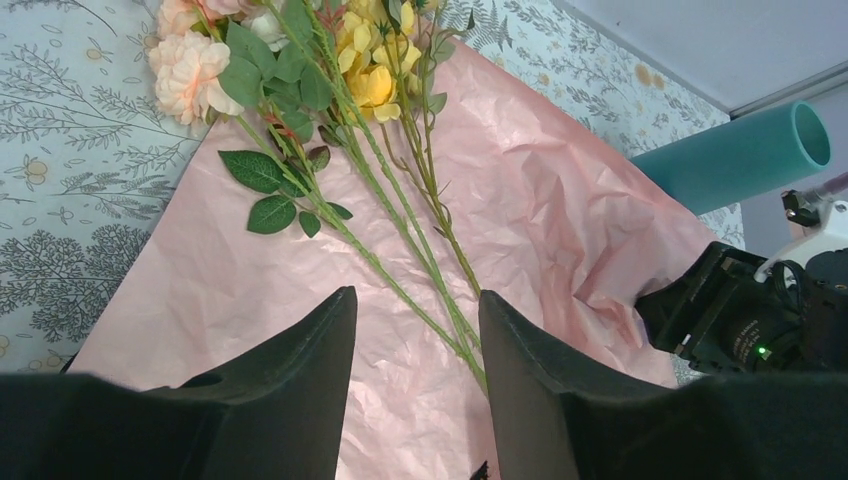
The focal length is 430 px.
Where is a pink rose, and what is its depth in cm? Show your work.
Location: (189, 59)
Edge pixels: (183, 35), (203, 120)
Size in pixels = sqrt((203 - 183)^2 + (120 - 35)^2) = 87 px
Real size: about 5.9 cm
Distance = focal length * real size / size in pixels = 430 * 5.9 / 87 = 29.2 cm
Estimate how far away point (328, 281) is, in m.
0.365
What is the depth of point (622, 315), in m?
0.412
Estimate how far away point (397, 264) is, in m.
0.399
